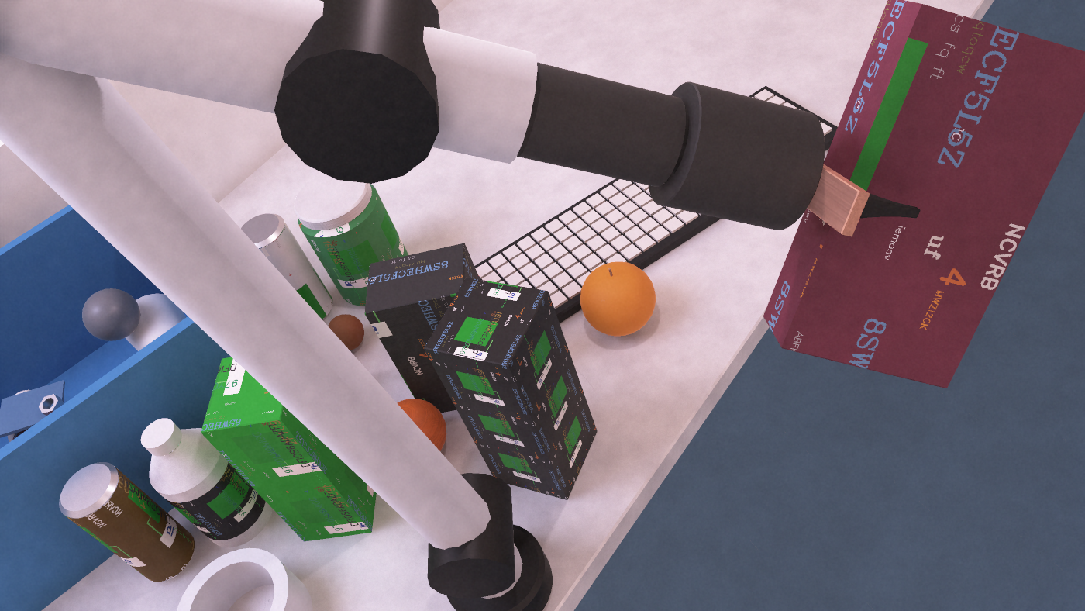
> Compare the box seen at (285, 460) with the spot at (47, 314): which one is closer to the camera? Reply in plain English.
The box seen at (285, 460), it seems.
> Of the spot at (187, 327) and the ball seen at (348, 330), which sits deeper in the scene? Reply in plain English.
The ball seen at (348, 330).
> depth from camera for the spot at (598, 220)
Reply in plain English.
Close to 98.8 cm.
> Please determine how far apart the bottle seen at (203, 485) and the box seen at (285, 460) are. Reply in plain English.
The distance is about 10.4 cm.
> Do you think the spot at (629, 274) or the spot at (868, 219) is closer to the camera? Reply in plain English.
Pretty sure it's the spot at (868, 219).
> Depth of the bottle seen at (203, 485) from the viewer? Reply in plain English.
77.2 cm or so.
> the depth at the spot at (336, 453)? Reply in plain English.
Roughly 55.4 cm from the viewpoint.
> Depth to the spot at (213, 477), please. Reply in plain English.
Roughly 77.7 cm from the viewpoint.
